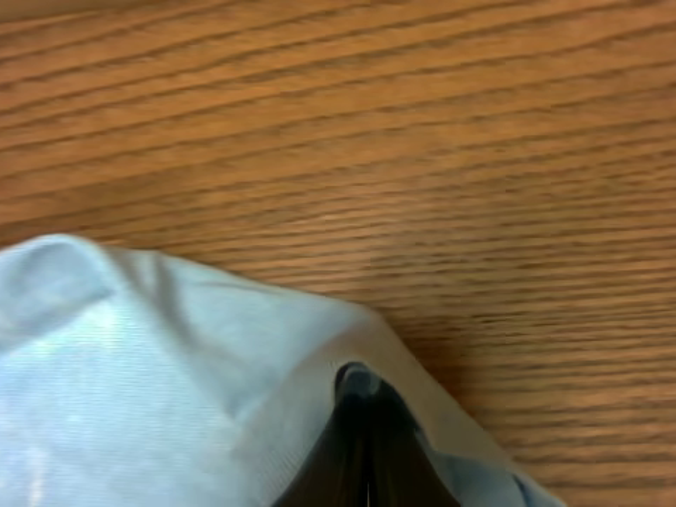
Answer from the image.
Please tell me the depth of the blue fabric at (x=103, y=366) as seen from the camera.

About 12.2 cm

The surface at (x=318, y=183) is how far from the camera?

About 13.3 cm

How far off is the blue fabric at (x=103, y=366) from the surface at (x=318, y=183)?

About 7.5 cm

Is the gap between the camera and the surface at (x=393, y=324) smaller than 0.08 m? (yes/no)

No

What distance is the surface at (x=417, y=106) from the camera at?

About 13.5 cm

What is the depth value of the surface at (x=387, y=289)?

About 12.3 cm

